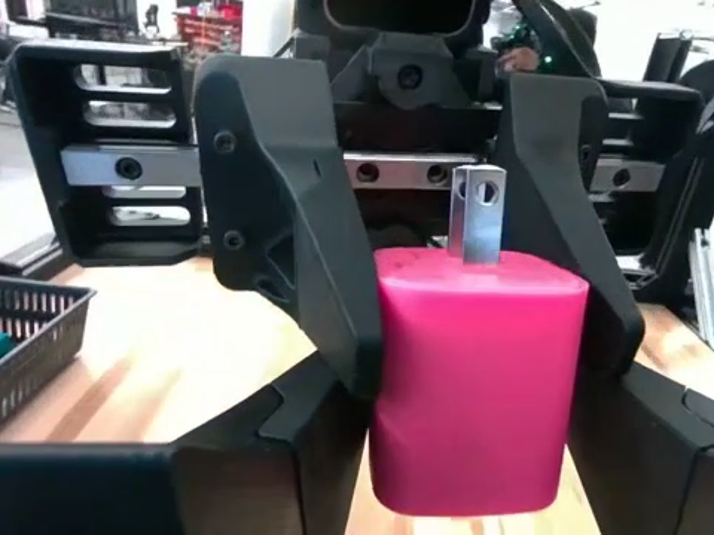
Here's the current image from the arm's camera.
What lateral offset separates the black basket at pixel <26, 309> from the gripper's fingertips, in metres? Digits only. Count right as positive. -> -0.339
Forward gap along the gripper's axis between gripper tips and the black basket, in metres? Digits only. -> 0.266
Give the end-effector-frame move to the pink block, all three parts. I need it in metres. Digits only. Count right and down and forward as positive. -> 0.000, -0.022, -0.028
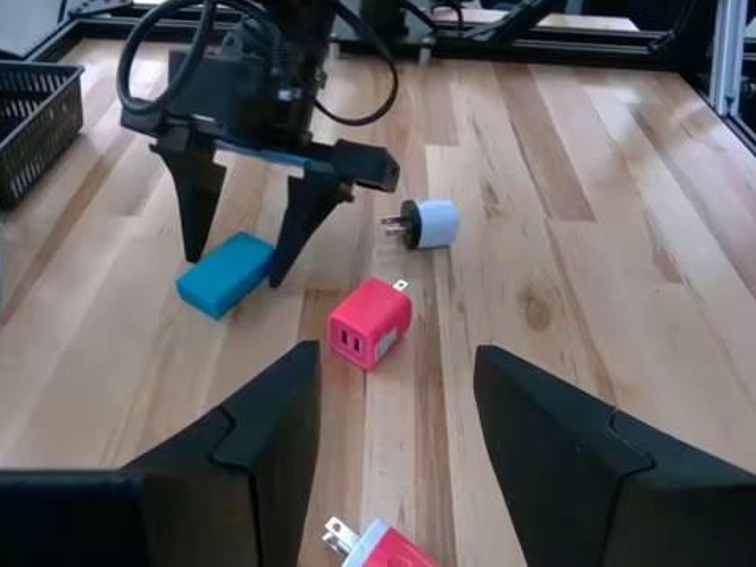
What lateral offset separates the black basket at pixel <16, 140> from the gripper's fingertips, in metres? Digits only. Positive means right. -> -0.265
Forward gap along the gripper's axis between gripper tips and the red charger block at pixel <369, 321>, in metres? Digits only. -> 0.174
